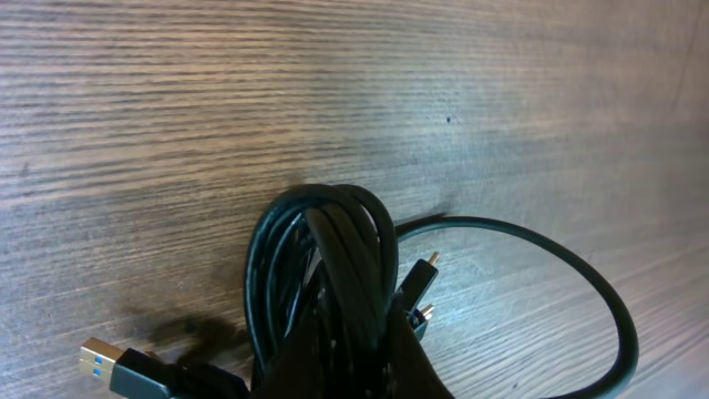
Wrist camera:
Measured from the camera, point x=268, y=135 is 0.14 metres away.
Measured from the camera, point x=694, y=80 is 0.26 metres away.
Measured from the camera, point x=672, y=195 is 0.29 metres away.
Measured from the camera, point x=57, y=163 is 0.11 metres away.
